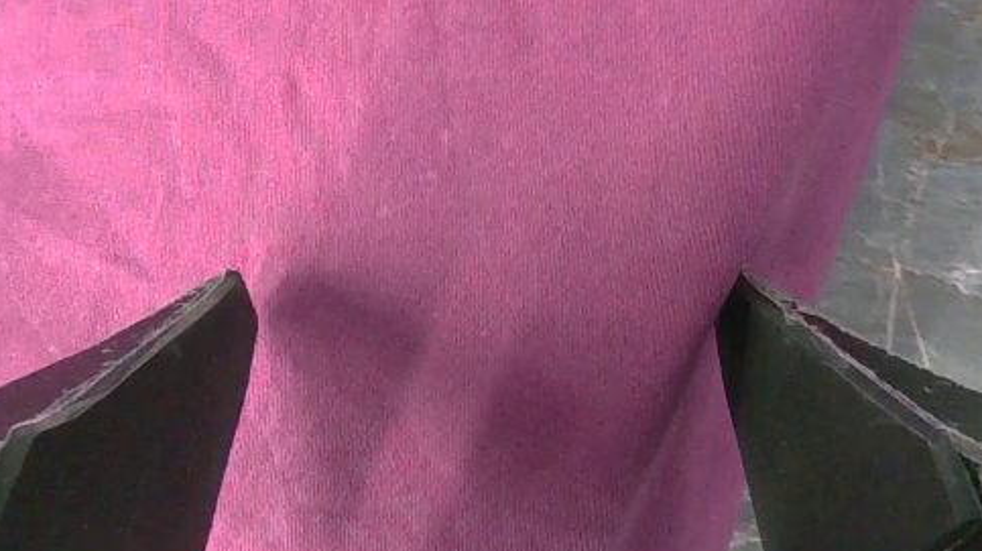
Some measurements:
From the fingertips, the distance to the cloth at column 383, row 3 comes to 5.9 centimeters.
